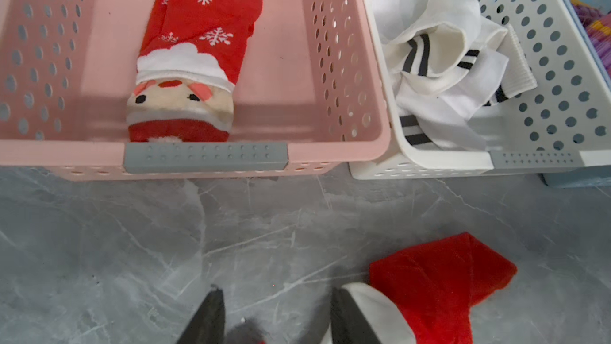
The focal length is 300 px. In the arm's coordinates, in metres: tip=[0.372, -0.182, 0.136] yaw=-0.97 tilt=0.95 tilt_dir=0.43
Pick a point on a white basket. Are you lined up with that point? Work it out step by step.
White basket: at (562, 66)
Where the gripper would land, going straight down: (241, 299)
Gap right in the image ≈ 0.275 m
Gap up in the image ≈ 0.176 m
Image right, in the arm's axes = (cos(yaw), sin(yaw)) = (cos(-0.97), sin(-0.97)) = (0.565, -0.825)
Image up, in the arm's axes = (-sin(yaw), cos(yaw)) = (0.825, 0.565)
Move = gap right * image right + gap up * image up = 0.275 * (0.565, -0.825) + 0.176 * (0.825, 0.565) = (0.301, -0.127) m
Goal = tip + move = (0.372, -0.182) + (0.301, -0.127) = (0.673, -0.309) m
Distance to move = sqrt(0.301^2 + (-0.127)^2) = 0.327 m
Lined up (within 0.02 m)? 0.327 >= 0.02, so no
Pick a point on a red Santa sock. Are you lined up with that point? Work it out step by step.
Red Santa sock: at (203, 7)
Where the gripper would land, going straight down: (241, 299)
Gap right in the image ≈ -0.048 m
Gap up in the image ≈ 0.208 m
Image right, in the arm's axes = (cos(yaw), sin(yaw)) = (cos(-0.97), sin(-0.97)) = (0.565, -0.825)
Image up, in the arm's axes = (-sin(yaw), cos(yaw)) = (0.825, 0.565)
Move = gap right * image right + gap up * image up = -0.048 * (0.565, -0.825) + 0.208 * (0.825, 0.565) = (0.144, 0.157) m
Goal = tip + move = (0.372, -0.182) + (0.144, 0.157) = (0.516, -0.025) m
Distance to move = sqrt(0.144^2 + 0.157^2) = 0.213 m
Lined up (within 0.02 m)? 0.213 >= 0.02, so no
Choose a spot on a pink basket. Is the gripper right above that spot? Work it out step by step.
Pink basket: at (24, 53)
Where the gripper would land, going straight down: (241, 299)
Gap right in the image ≈ -0.134 m
Gap up in the image ≈ 0.115 m
Image right, in the arm's axes = (cos(yaw), sin(yaw)) = (cos(-0.97), sin(-0.97)) = (0.565, -0.825)
Image up, in the arm's axes = (-sin(yaw), cos(yaw)) = (0.825, 0.565)
Move = gap right * image right + gap up * image up = -0.134 * (0.565, -0.825) + 0.115 * (0.825, 0.565) = (0.019, 0.176) m
Goal = tip + move = (0.372, -0.182) + (0.019, 0.176) = (0.391, -0.006) m
Distance to move = sqrt(0.019^2 + 0.176^2) = 0.177 m
Lined up (within 0.02 m)? 0.177 >= 0.02, so no
